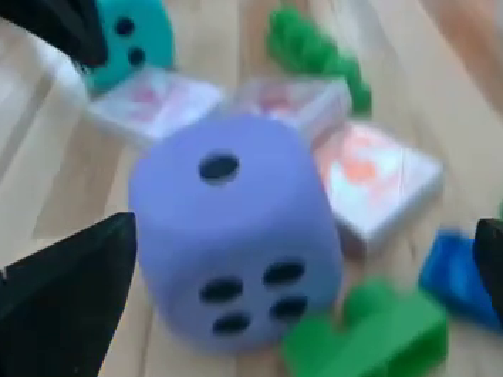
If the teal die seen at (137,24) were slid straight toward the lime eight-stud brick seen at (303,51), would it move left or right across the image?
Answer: Right
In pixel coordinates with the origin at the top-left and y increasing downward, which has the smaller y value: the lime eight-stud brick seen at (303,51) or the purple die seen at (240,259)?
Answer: The lime eight-stud brick
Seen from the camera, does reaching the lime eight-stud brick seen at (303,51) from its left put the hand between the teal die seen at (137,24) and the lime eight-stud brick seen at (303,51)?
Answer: Yes
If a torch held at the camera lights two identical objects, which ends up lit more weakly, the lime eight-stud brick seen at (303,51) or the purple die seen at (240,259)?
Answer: The lime eight-stud brick
